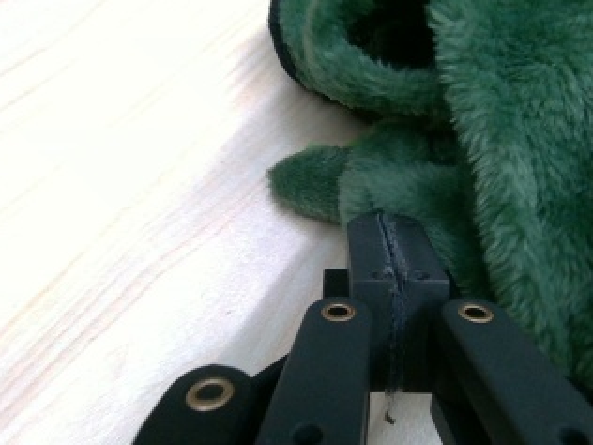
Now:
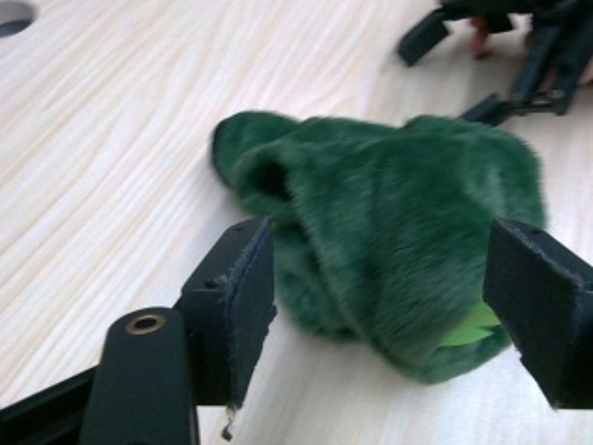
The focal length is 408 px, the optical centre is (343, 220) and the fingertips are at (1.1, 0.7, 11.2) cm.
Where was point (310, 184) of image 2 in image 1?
[477, 20]
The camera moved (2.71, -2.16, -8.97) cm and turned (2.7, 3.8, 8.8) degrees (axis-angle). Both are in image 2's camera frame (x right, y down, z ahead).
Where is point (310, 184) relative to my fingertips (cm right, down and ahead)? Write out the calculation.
In image 1: (477, 20)
Lens distortion: small
With the camera's turn undone = (477, 20) rotated by (-2.7, -3.8, -8.8) degrees = (416, 31)
Disparity in y = 31 - 184 = -153 px
Pixels from centre = 31 - 220 = -189 px
Depth = (focal length * move down - pixels from centre * move ahead) / disparity = (408 * (-2.16) - (-189) * (-8.97)) / (-153) = (-881.28 - 1695.33) / (-153) = -2576.61 / (-153) = 16.8 cm
Right of the camera = (x - centre x) * depth / focal length = (310 - 343) * 16.8 / 408 = -1.4 cm
Down from the camera = (y - centre y) * depth / focal length = (184 - 220) * 16.8 / 408 = -1.5 cm
From the fingertips = (right, down, depth) - fingertips = (-1.4, -1.5, 16.8) - (1.1, 0.7, 11.2) = (-2.5, -2.2, 5.6) cm
Would the fingertips close on that exact spot? no
